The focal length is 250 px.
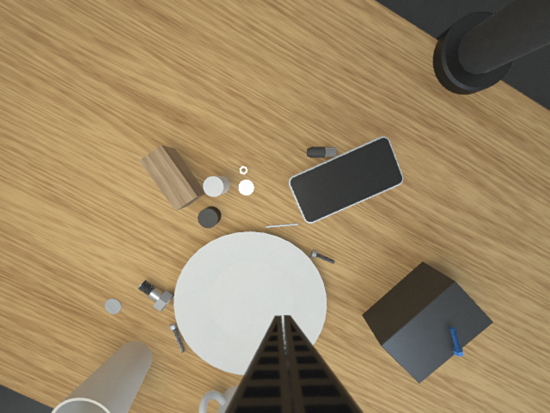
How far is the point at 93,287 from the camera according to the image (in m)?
0.365

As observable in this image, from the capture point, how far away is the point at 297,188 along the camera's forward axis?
34.0 centimetres

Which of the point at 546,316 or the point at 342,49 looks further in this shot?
the point at 546,316

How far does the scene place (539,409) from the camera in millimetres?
396

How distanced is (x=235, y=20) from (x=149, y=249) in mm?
322

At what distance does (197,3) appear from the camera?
0.316m

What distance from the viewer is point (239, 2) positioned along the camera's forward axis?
0.316 m

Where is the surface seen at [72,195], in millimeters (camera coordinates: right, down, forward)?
(-276, -15, 347)

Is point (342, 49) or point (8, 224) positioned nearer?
point (342, 49)

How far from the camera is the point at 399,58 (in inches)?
12.85

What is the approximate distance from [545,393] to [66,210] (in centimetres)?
75.9

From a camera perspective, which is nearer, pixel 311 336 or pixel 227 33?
pixel 227 33

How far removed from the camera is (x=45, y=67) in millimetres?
325

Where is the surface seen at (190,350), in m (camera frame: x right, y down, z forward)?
(-0.126, 0.214, 0.379)

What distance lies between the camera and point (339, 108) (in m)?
0.334

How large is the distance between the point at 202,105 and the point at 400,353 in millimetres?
396

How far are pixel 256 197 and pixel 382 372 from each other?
12.84 inches
